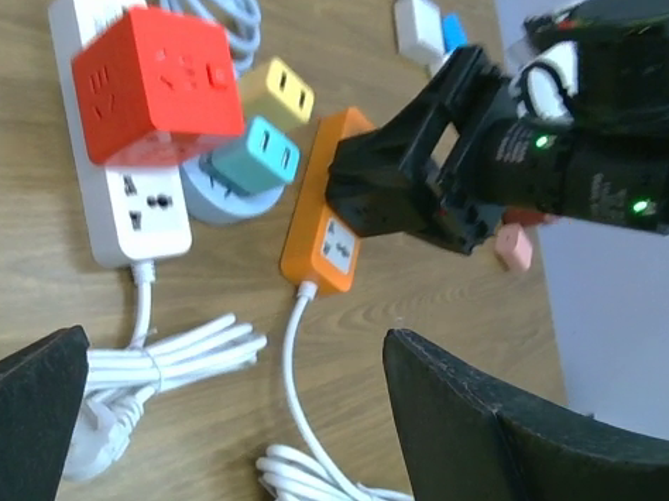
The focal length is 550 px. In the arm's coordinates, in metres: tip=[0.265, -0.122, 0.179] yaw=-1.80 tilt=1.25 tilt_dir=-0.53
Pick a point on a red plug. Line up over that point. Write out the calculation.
Red plug: at (154, 79)
Where the gripper would land: (15, 374)
Gap right in the image: about 0.018 m
Gap up in the image: about 0.126 m
Image right, in the arm's axes = (cos(yaw), sin(yaw)) = (cos(-1.80), sin(-1.80)) = (-0.227, -0.974)
Image up, in the arm's axes = (-sin(yaw), cos(yaw)) = (0.974, -0.227)
Move = gap right * image right + gap up * image up = 0.018 * (-0.227, -0.974) + 0.126 * (0.974, -0.227) = (0.119, -0.046) m
New position = tip + move = (0.265, -0.122) + (0.119, -0.046) = (0.384, -0.168) m
Length of the move = sqrt(0.119^2 + (-0.046)^2) = 0.128 m
Lined up before the move (within 0.02 m)? 0.128 >= 0.02, so no
